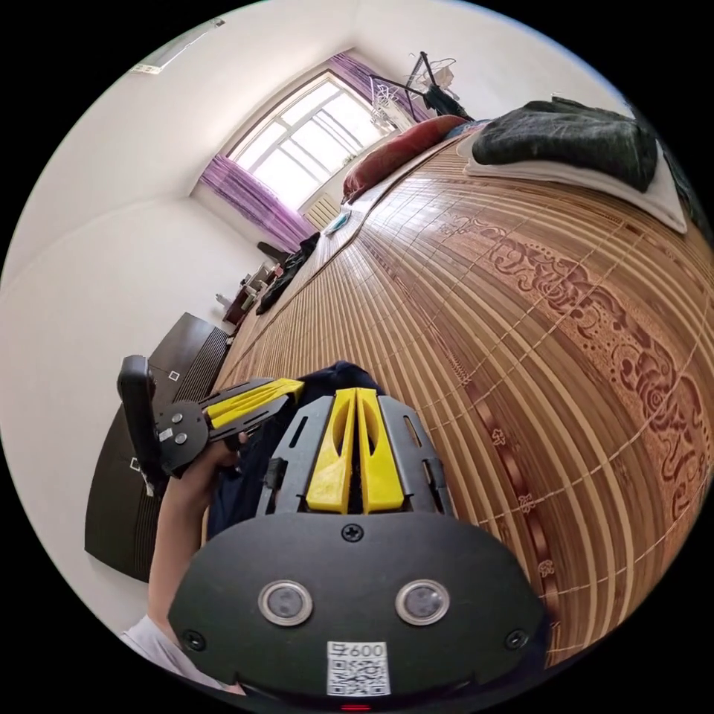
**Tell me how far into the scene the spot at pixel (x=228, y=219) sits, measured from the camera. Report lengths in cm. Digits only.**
326.4

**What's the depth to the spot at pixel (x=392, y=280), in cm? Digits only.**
31.5

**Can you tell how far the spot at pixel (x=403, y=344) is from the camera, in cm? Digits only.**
23.6

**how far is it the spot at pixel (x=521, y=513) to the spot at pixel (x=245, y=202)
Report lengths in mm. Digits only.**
5070

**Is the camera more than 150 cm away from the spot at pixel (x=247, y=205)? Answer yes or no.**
yes

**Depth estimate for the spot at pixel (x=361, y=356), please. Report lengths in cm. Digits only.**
28.1

